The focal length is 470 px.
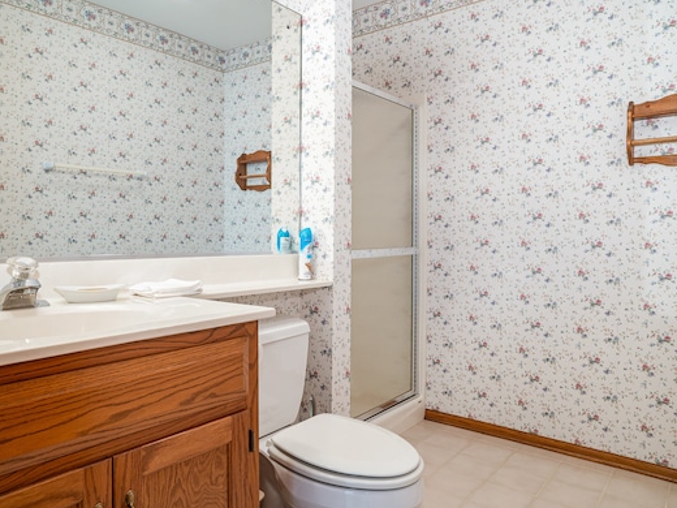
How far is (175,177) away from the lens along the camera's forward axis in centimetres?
169

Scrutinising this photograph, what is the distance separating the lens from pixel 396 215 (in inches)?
107

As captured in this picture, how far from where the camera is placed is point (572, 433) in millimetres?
2448

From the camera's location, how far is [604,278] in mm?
2353

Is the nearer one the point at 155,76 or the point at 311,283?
the point at 155,76

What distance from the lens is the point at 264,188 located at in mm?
2012

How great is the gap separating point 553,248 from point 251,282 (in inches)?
62.1

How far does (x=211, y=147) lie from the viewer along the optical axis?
1816 millimetres

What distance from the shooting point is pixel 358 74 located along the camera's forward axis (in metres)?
3.12

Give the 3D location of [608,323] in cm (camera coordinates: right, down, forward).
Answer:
(129, 33, 235)

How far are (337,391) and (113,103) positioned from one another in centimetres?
144

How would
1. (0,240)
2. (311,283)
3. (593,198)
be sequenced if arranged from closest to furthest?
(0,240)
(311,283)
(593,198)

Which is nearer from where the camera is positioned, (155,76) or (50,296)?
(50,296)

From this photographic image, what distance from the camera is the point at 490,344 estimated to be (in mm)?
2679

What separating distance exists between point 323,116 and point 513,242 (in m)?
1.27

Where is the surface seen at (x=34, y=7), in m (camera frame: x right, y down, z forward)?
(-0.89, -0.72, 1.32)

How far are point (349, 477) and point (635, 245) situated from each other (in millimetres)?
1802

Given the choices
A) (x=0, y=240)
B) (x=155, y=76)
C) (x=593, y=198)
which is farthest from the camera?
(x=593, y=198)

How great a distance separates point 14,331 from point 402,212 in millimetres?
2117

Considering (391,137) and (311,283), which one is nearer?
(311,283)

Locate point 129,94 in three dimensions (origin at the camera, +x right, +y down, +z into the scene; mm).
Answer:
(-707, -539, 1542)

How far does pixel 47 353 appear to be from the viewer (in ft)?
2.36

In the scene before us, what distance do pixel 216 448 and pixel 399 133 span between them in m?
2.15
